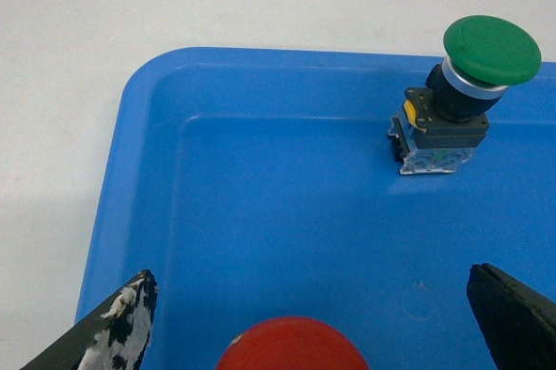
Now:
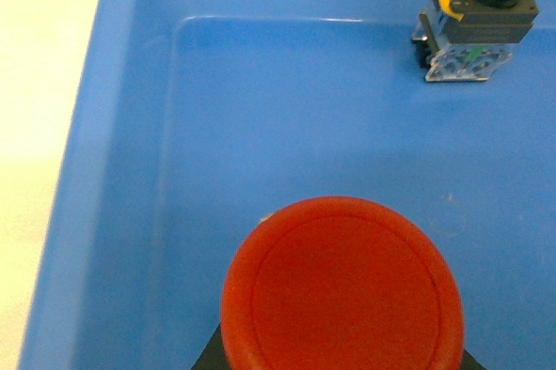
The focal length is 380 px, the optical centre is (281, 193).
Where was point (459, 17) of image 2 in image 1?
[423, 130]
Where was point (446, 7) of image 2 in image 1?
[412, 121]
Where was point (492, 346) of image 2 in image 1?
out of view
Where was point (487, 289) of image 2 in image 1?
out of view
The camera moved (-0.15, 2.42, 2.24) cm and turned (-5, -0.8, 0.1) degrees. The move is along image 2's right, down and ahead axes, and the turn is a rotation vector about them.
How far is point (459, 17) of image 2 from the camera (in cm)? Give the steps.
Match in image 1: (423, 130)
Lens distortion: small
Without the rotation = (423, 130) rotated by (5, 0.8, -0.1) degrees = (432, 95)
Shift in y = 95 - 17 = 78 px
Pixels from centre = 95 - 193 = -98 px
Depth = (focal length * move down - pixels from centre * move ahead) / shift = (380 * 2.42 - (-98) * 2.24) / 78 = (919.6 - (-219.52)) / 78 = 1139.12 / 78 = 14.6 cm
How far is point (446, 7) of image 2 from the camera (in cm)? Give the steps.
Match in image 1: (412, 121)
Lens distortion: small
Without the rotation = (412, 121) rotated by (5, 0.8, -0.1) degrees = (421, 85)
Shift in y = 85 - 7 = 78 px
Pixels from centre = 85 - 193 = -108 px
Depth = (focal length * move down - pixels from centre * move ahead) / shift = (380 * 2.42 - (-108) * 2.24) / 78 = (919.6 - (-241.92)) / 78 = 1161.52 / 78 = 14.9 cm
